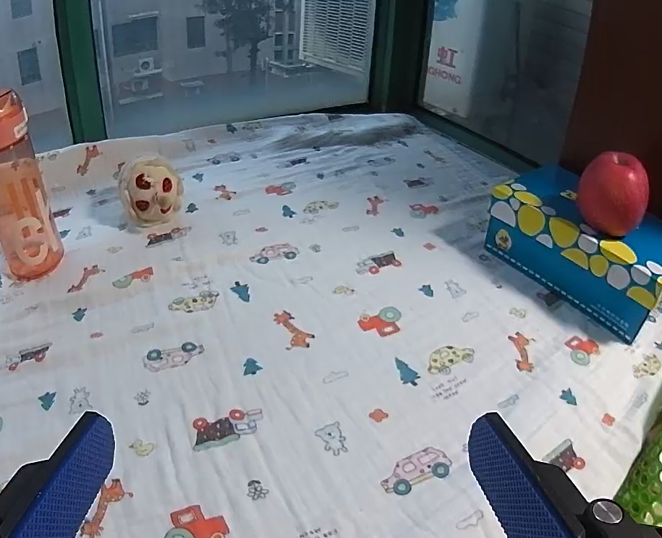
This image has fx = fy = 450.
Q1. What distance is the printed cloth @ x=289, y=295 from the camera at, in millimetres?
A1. 441 millimetres

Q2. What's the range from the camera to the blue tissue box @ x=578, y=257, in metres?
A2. 0.412 metres

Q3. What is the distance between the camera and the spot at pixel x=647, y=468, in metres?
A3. 0.286 metres

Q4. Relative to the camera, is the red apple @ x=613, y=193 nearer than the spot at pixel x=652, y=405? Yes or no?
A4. no

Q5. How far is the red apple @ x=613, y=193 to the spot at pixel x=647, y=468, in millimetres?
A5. 258 millimetres

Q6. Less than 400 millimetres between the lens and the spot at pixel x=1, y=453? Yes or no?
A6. yes

